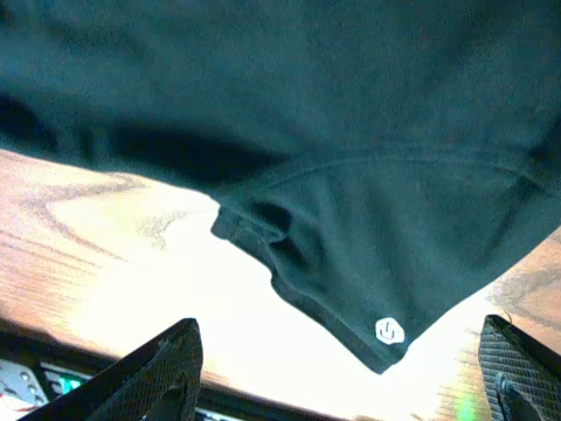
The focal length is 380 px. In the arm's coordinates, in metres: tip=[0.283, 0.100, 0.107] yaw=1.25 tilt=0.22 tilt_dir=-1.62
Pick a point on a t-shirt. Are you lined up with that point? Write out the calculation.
T-shirt: at (389, 129)
Going straight down, the gripper lands at: (386, 171)
Offset right in the image ≈ 0.001 m
Offset up in the image ≈ 0.022 m
Image right, in the arm's axes = (cos(yaw), sin(yaw)) = (cos(1.25), sin(1.25)) = (0.315, 0.949)
Image up, in the arm's axes = (-sin(yaw), cos(yaw)) = (-0.949, 0.315)
Move = offset right × image right + offset up × image up = 0.001 × (0.315, 0.949) + 0.022 × (-0.949, 0.315) = (-0.021, 0.008) m
Target = tip + move = (0.283, 0.100) + (-0.021, 0.008) = (0.262, 0.108) m
Length of the move = √((-0.021)² + 0.008²) = 0.022 m
Lined up (within 0.02 m)? 0.022 ≥ 0.02, so no
